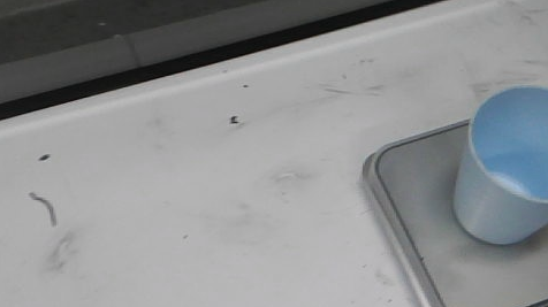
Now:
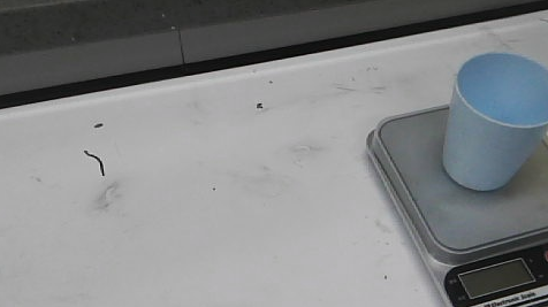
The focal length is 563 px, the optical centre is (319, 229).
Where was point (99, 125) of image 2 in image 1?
[45, 158]
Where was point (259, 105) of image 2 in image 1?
[233, 119]
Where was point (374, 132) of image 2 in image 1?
[372, 161]
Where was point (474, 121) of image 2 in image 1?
[495, 187]
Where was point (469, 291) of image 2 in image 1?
out of view
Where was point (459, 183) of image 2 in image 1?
[473, 234]
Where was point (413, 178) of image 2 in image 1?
[419, 229]
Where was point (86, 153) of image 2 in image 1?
[32, 196]
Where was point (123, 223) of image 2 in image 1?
[78, 291]
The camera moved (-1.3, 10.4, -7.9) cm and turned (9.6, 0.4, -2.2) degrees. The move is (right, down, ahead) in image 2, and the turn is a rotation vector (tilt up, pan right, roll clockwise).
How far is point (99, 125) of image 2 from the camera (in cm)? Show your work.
Match in image 1: (45, 158)
Lens distortion: small
Without the rotation = (45, 158) rotated by (-9.6, -0.4, 2.2) degrees = (44, 242)
Disparity in y = 242 - 125 = 117 px
Pixels from centre = 242 - 229 = 13 px
Depth = (focal length * move down - pixels from centre * move ahead) / disparity = (563 * 10.4 - 13 * (-7.9)) / 117 = (5855.2 - (-102.7)) / 117 = 5957.9 / 117 = 50.9 cm
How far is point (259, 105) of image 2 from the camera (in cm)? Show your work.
Match in image 1: (233, 119)
Lens distortion: small
Without the rotation = (233, 119) rotated by (-9.6, -0.4, 2.2) degrees = (233, 211)
Disparity in y = 211 - 105 = 106 px
Pixels from centre = 211 - 229 = -18 px
Depth = (focal length * move down - pixels from centre * move ahead) / disparity = (563 * 10.4 - (-18) * (-7.9)) / 106 = (5855.2 - 142.2) / 106 = 5713 / 106 = 53.9 cm
